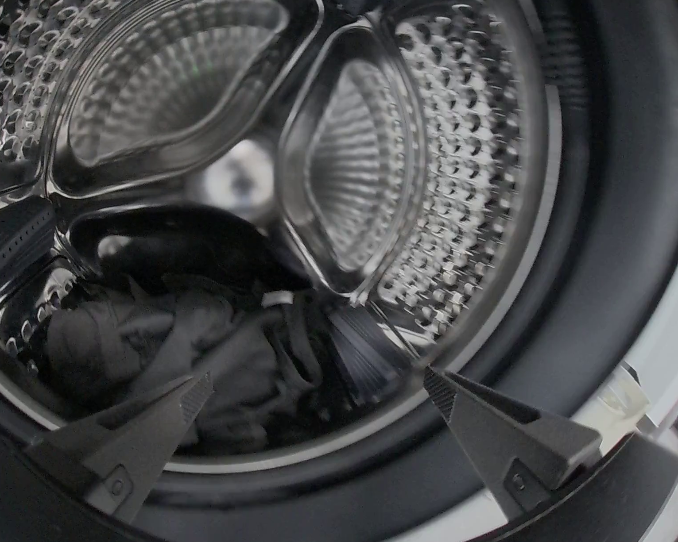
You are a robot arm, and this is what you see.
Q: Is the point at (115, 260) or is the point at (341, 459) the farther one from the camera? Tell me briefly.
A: Looks like the point at (115, 260).
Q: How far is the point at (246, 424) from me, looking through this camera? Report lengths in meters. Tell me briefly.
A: The camera is 0.150 m from the point at (246, 424).
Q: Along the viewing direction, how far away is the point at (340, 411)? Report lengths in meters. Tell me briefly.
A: Maybe 0.165 m.
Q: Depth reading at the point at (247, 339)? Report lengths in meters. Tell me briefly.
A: Estimated at 0.177 m.
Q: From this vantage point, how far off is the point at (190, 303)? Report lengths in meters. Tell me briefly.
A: 0.141 m from the camera.
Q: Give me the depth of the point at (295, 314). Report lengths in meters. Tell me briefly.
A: Its depth is about 0.220 m.
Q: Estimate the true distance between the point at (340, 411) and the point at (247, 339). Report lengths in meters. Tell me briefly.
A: They're about 0.094 m apart.
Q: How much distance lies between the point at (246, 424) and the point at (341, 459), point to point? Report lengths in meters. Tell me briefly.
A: roughly 0.075 m
